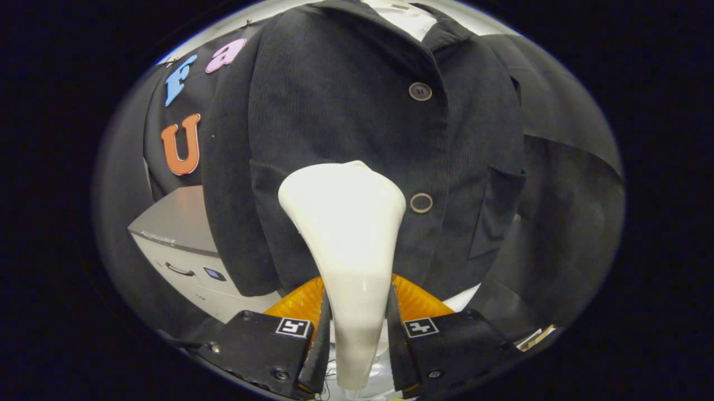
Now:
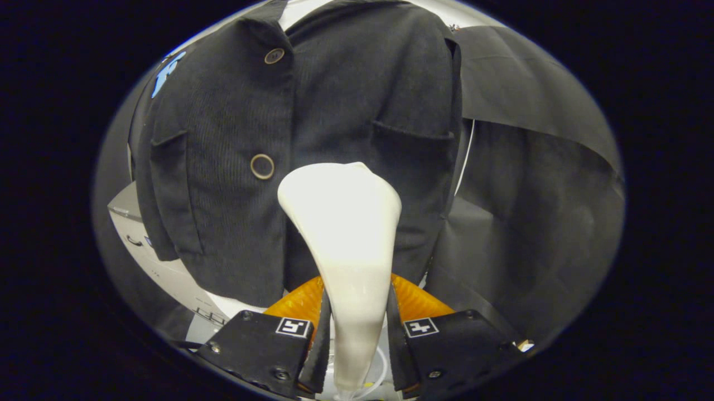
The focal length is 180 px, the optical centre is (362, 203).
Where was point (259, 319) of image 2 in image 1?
on the gripper
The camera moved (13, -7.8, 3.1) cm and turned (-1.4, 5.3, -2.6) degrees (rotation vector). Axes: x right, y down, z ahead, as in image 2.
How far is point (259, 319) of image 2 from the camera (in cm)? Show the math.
In image 1: it moves with the camera, so can't triangulate
Estimated depth ≈ 5.7 cm
